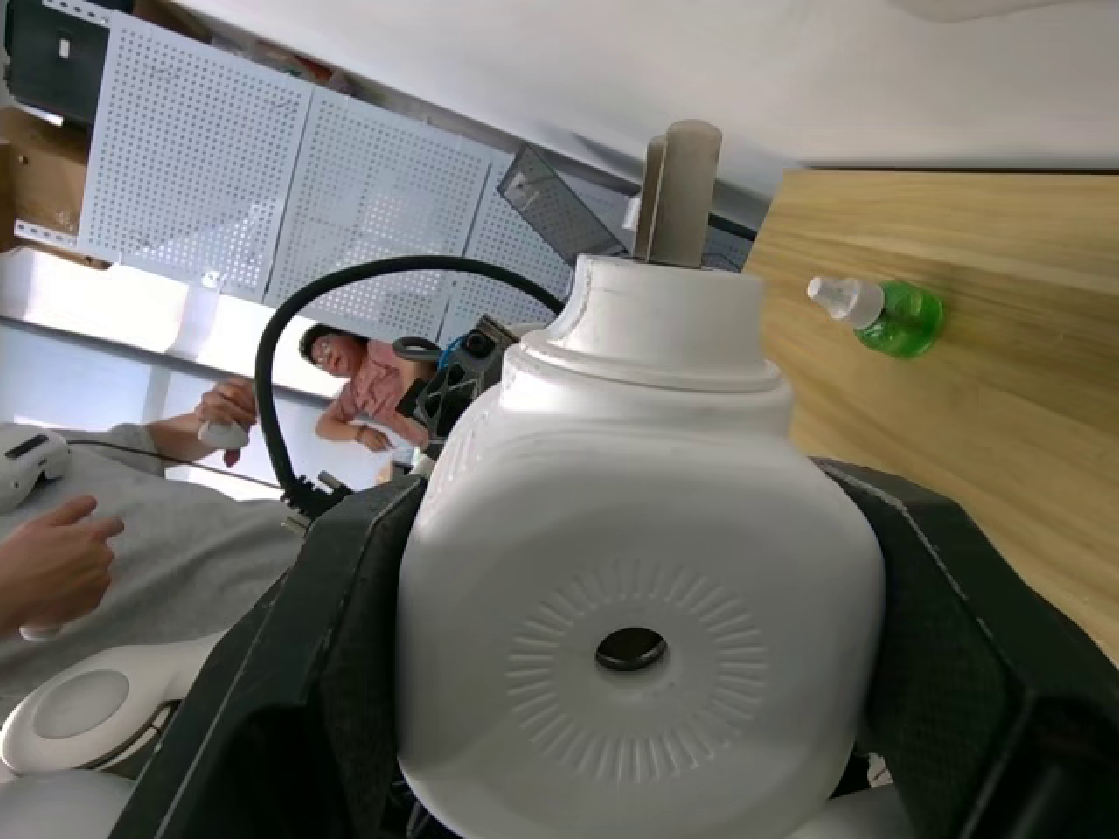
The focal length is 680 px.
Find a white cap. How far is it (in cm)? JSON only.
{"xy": [845, 298], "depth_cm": 40.8}
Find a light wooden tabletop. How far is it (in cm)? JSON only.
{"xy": [997, 402], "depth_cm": 35.7}
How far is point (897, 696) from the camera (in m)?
0.07
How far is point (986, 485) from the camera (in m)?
0.35
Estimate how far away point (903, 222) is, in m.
0.47
